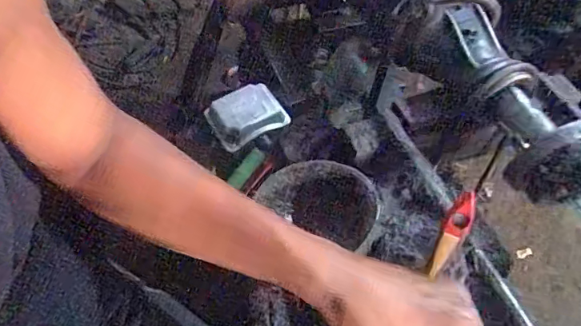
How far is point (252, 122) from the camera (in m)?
0.560
